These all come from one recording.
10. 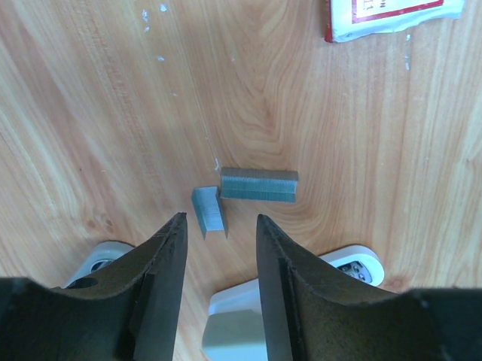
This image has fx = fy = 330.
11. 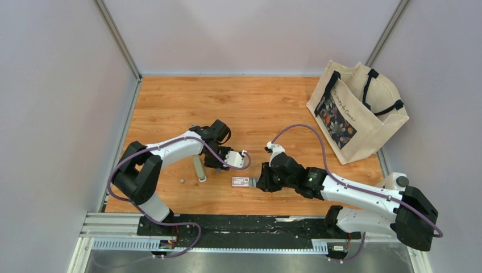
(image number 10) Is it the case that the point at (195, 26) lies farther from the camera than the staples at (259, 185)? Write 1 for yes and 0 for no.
0

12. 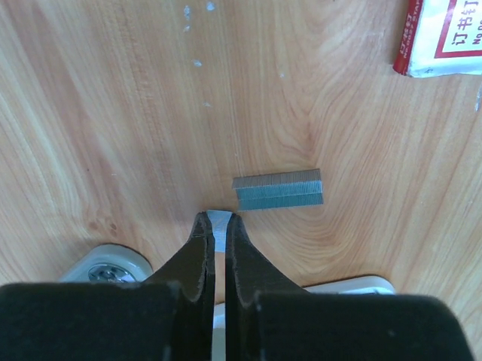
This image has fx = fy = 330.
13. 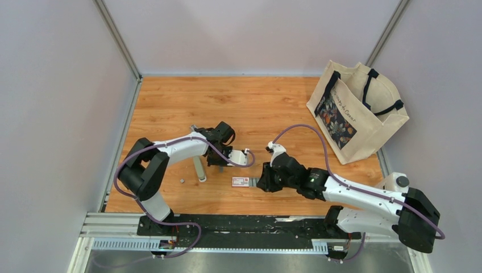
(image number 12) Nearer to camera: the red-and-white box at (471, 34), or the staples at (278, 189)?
the red-and-white box

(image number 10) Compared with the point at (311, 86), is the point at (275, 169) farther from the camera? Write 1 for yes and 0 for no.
1

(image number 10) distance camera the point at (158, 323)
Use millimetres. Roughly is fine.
~78 mm

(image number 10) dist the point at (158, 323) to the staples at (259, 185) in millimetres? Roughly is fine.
~86 mm

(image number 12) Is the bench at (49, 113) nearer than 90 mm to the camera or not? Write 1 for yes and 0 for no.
0

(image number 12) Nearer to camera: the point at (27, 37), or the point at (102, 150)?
the point at (27, 37)

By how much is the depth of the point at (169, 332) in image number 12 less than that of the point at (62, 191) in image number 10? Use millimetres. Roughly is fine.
138 mm

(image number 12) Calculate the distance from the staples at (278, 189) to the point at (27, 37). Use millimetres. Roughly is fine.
~107 mm

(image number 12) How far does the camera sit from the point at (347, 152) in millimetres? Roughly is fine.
~126 mm

